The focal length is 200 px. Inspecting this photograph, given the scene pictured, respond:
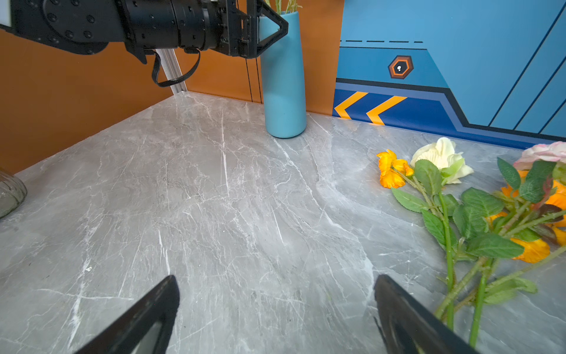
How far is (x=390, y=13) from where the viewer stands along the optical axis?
0.39 metres

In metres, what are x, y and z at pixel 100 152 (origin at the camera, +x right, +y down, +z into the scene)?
(-0.427, -0.041, 0.481)

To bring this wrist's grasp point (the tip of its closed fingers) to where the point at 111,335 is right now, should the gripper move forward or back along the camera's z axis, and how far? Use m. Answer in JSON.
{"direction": "back", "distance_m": 0.032}

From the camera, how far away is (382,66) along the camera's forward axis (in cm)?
44.0

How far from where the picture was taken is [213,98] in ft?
2.21

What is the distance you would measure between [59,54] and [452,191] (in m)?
0.91

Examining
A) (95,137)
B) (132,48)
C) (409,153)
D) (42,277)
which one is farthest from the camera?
(95,137)

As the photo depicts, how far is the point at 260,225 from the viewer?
11.70 inches

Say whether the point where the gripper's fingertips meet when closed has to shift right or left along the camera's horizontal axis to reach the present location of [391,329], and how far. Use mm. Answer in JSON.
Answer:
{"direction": "right", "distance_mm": 49}

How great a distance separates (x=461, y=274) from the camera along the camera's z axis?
228 millimetres

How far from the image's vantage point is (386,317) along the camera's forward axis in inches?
3.37

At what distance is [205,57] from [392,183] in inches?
26.22

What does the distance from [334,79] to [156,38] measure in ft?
1.32

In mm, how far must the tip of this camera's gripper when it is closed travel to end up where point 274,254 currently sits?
177

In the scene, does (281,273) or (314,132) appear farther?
(314,132)

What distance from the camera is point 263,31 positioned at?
1.055 feet

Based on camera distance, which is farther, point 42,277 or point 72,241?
point 72,241

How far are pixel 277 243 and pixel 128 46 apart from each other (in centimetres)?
28.7

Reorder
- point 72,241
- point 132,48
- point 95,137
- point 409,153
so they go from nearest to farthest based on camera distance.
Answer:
point 132,48
point 72,241
point 409,153
point 95,137

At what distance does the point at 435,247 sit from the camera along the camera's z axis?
25.4 cm

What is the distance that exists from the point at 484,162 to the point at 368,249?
0.966ft

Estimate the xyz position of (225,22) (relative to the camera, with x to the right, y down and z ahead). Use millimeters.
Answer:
(-67, -184, 262)

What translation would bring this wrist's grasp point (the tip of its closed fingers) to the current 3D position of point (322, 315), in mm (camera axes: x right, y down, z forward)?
(51, 94, 116)

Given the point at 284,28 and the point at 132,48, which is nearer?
the point at 132,48

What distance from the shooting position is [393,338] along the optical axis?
0.08 m

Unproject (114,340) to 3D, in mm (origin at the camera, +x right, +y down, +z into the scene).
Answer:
(-49, 48, 60)

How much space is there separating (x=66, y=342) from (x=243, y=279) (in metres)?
0.19
